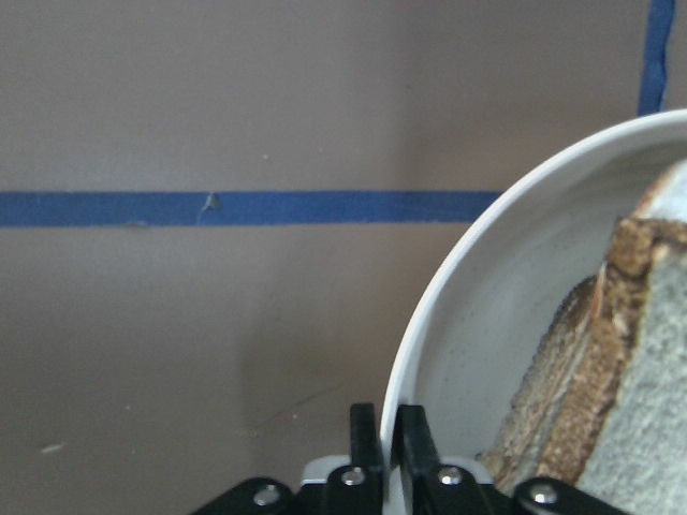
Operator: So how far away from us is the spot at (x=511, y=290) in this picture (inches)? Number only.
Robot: 7.1
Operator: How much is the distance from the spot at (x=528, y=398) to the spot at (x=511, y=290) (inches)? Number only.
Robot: 1.5
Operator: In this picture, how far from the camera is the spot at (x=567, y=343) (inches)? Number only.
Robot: 6.6
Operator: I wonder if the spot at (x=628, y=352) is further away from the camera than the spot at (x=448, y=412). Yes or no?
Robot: No
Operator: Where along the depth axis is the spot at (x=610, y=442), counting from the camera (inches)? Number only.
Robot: 6.3
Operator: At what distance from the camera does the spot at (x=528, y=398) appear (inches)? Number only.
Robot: 6.8
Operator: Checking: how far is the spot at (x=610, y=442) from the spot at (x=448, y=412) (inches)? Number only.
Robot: 2.0
